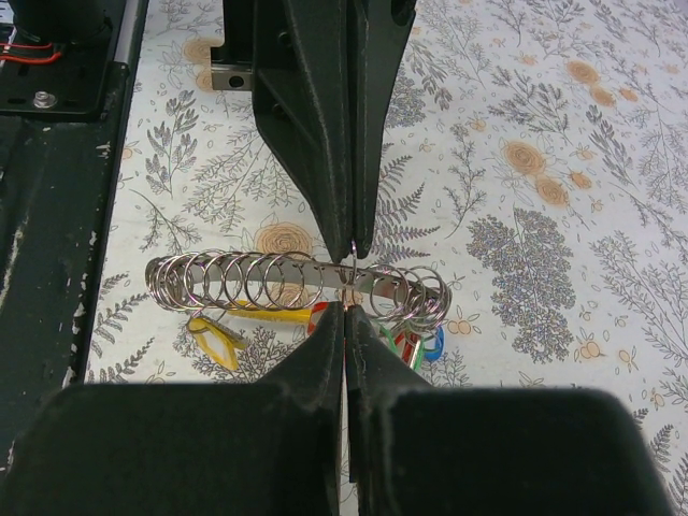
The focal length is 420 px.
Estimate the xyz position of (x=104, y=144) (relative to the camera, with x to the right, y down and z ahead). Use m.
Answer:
(-0.177, -0.086, 0.303)

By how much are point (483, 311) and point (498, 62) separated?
0.299m

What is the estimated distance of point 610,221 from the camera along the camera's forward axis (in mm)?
357

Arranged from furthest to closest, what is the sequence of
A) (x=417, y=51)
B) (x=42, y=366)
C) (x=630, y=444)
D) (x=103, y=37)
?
(x=417, y=51) > (x=103, y=37) > (x=42, y=366) > (x=630, y=444)

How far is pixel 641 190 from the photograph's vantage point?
0.385 m

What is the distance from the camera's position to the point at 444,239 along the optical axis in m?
0.316

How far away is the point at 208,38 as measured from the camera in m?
0.382

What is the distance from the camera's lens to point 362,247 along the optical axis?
0.144m

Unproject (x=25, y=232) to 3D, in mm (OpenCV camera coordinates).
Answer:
(-202, -19, 260)

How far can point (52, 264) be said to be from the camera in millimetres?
253

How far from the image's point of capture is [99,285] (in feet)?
0.832

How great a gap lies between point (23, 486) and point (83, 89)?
364 mm

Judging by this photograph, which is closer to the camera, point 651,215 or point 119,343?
point 119,343

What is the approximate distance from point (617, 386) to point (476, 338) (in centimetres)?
10.2

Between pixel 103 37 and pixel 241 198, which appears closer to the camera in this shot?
pixel 241 198

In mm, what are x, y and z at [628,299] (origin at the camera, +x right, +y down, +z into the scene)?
(215, 28, 319)

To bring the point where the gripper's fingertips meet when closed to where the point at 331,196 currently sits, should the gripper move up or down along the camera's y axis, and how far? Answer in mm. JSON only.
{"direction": "up", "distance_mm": 40}

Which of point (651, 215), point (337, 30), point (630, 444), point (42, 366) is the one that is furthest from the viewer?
point (651, 215)

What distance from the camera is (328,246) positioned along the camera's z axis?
146 millimetres

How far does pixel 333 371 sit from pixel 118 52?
382 mm

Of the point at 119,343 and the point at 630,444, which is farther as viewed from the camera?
the point at 119,343

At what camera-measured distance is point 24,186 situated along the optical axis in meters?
0.275

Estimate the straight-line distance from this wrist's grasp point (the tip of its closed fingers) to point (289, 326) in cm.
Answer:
12.0

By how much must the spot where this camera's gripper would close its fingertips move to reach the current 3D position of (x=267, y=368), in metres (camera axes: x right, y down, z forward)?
(-0.047, 0.043, 0.098)

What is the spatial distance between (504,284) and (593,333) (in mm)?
72

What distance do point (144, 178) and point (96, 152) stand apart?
42 millimetres

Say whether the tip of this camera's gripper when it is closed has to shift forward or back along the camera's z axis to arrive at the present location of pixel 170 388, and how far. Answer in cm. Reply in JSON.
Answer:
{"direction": "back", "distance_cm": 11.5}
